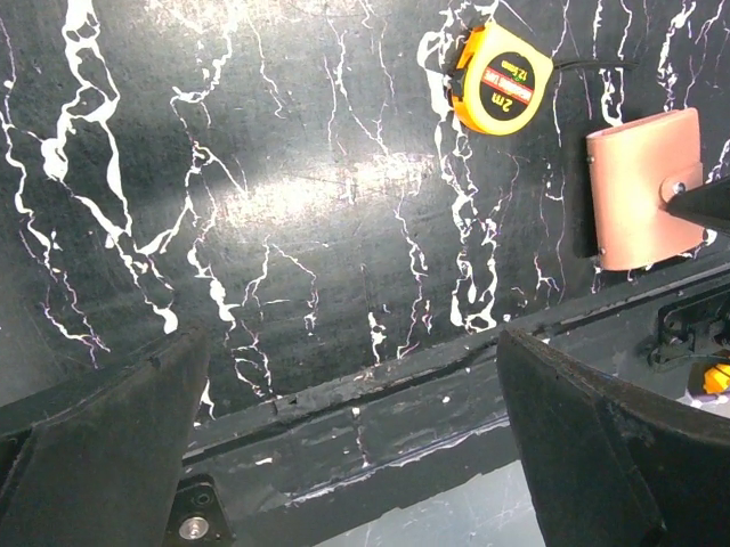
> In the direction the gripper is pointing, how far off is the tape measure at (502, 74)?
19.9 cm.
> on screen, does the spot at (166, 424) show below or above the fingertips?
Below.
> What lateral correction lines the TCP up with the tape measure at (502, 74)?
Right 8.9 cm.
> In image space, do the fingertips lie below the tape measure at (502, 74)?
Yes.
